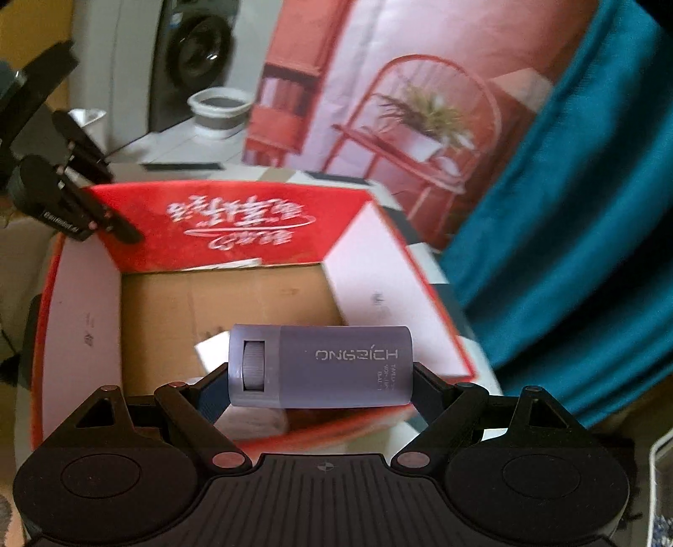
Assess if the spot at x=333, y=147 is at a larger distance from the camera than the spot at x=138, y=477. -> yep
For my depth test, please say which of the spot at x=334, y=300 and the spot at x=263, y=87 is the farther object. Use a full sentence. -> As for the spot at x=334, y=300 and the spot at x=263, y=87, the farther away is the spot at x=263, y=87.
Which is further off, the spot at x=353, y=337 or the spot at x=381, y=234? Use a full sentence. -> Checking the spot at x=353, y=337 against the spot at x=381, y=234, the farther from the camera turns out to be the spot at x=381, y=234.
